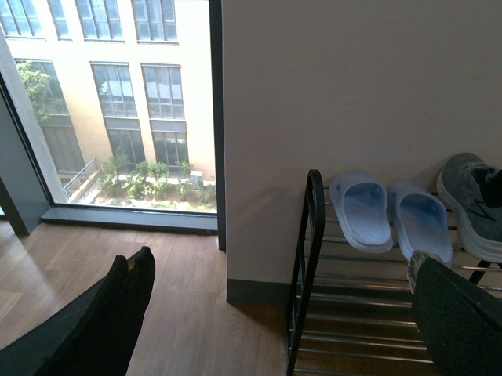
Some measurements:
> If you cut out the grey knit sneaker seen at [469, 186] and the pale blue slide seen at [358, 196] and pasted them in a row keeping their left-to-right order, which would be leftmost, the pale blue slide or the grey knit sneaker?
the pale blue slide
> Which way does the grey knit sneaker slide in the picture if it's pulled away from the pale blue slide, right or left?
right
